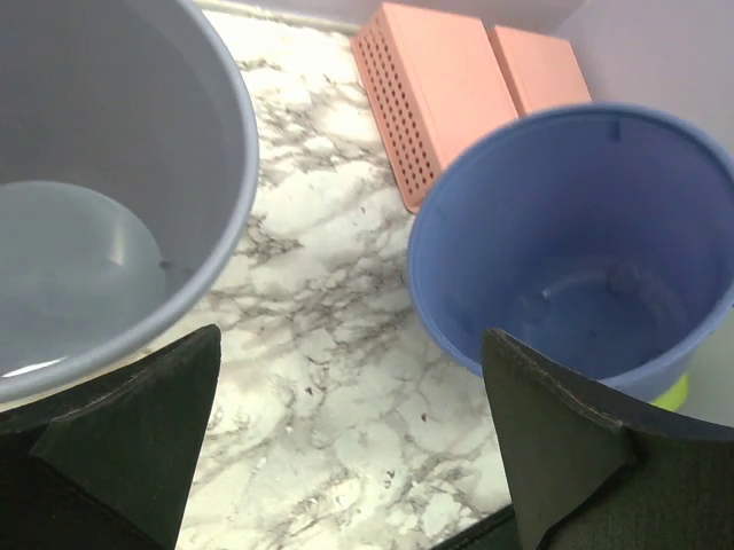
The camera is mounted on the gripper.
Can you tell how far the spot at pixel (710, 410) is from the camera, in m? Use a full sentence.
Seen from the camera, the spot at pixel (710, 410) lies at a depth of 0.731 m.
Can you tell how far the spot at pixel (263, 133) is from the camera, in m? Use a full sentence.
Seen from the camera, the spot at pixel (263, 133) lies at a depth of 0.561 m.
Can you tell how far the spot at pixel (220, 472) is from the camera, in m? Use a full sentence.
Seen from the camera, the spot at pixel (220, 472) lies at a depth of 0.434 m.
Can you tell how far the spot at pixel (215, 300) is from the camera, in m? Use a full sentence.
Seen from the camera, the spot at pixel (215, 300) lies at a depth of 0.476 m.
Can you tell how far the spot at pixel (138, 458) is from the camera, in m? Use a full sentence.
Seen from the camera, the spot at pixel (138, 458) lies at a depth of 0.096 m.
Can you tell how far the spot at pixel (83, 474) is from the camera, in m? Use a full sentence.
Seen from the camera, the spot at pixel (83, 474) lies at a depth of 0.077 m.
